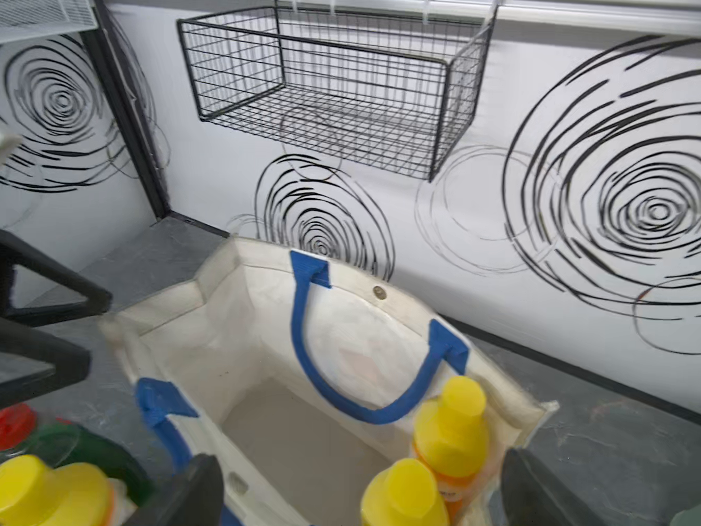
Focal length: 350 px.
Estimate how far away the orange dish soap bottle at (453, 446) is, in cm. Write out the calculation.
Real span ≈ 5.0 cm
Edges: (413, 446), (488, 446)
Apparent span = 488 - 413 = 75 px
Depth = focal length × real span / apparent span = 350 × 5.0 / 75 = 23.3 cm
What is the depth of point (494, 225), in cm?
49.9
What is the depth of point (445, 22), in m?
0.358
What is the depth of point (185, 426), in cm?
22.2
